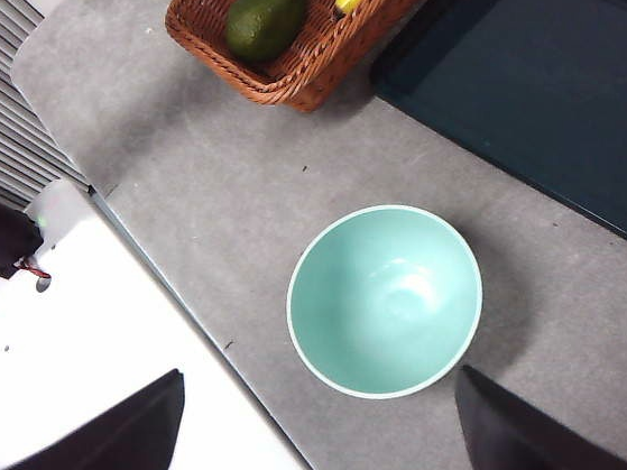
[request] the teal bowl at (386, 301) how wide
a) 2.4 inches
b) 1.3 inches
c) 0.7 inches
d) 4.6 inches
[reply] d
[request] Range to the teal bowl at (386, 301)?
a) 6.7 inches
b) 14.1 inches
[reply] b
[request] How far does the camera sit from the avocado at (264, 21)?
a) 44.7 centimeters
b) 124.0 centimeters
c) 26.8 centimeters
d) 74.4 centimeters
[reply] a
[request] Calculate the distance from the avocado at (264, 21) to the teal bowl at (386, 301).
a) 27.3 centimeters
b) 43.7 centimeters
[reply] a
